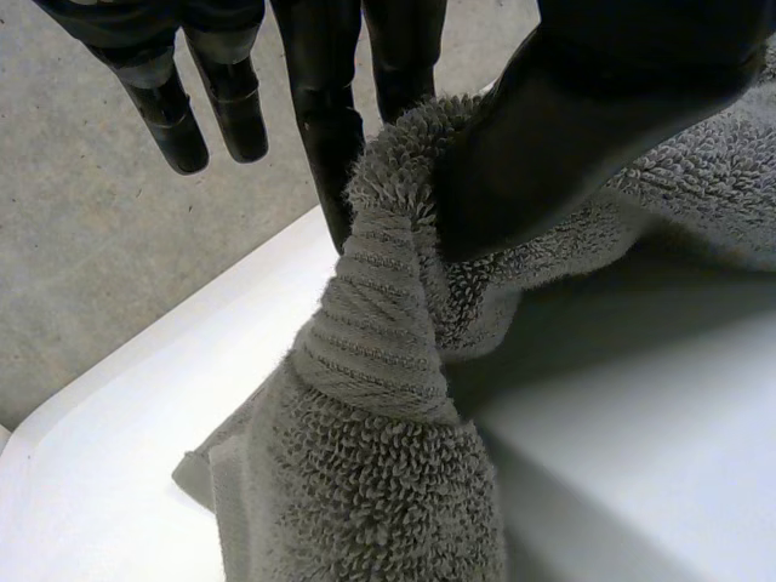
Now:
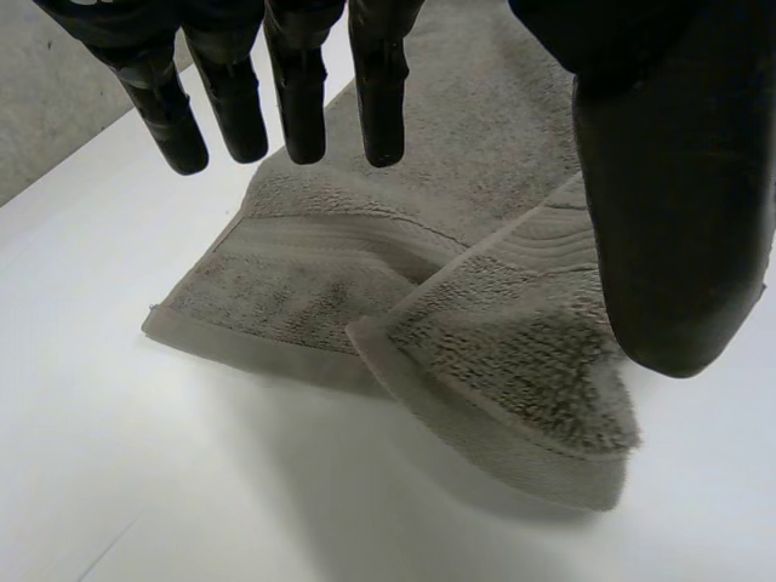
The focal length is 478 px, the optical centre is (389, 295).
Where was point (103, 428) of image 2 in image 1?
out of view
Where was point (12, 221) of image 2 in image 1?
[134, 351]
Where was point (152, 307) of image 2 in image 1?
[186, 453]
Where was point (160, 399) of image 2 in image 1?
[162, 560]
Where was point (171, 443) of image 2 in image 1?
out of view
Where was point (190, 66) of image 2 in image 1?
[300, 217]
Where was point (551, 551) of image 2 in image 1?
out of view
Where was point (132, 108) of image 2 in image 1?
[248, 254]
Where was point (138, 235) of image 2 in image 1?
[210, 374]
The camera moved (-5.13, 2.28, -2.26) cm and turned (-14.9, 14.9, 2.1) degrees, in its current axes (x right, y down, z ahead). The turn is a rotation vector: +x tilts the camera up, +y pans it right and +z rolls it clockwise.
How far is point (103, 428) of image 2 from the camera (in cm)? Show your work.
Match in image 1: out of view, so can't triangulate
Depth ≈ 25.4 cm
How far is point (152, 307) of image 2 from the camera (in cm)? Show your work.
Match in image 1: (186, 453)
Lens distortion: small
With the camera's turn undone = (186, 453) rotated by (14.9, -14.9, -2.1) degrees = (39, 347)
Disparity in x = 39 − 152 = -113 px
Pixels from centre = 39 − 389 = -350 px
Depth = (focal length × move right − pixels from centre × move ahead) / disparity = (478 × (-5.13) − (-350) × (-2.26)) / (-113) = (-2452.14 − 791) / (-113) = -3243.14 / (-113) = 28.7 cm
